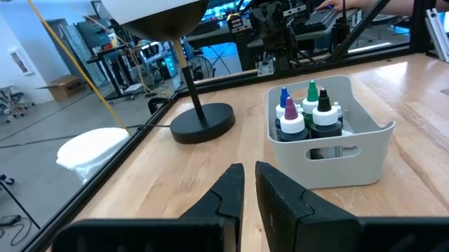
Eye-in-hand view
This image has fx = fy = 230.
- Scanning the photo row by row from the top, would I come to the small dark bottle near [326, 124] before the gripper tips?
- Yes
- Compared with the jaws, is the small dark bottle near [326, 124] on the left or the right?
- Right
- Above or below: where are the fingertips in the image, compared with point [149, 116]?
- Below
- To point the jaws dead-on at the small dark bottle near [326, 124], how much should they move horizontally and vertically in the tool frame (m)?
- Right: 0.107 m and down: 0.031 m
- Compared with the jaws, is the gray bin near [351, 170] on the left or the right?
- Right
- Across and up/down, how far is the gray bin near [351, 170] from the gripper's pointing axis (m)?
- Right: 0.137 m and down: 0.081 m
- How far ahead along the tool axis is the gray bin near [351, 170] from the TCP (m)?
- 0.137 m
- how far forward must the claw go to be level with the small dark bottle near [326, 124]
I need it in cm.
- 15.5 cm
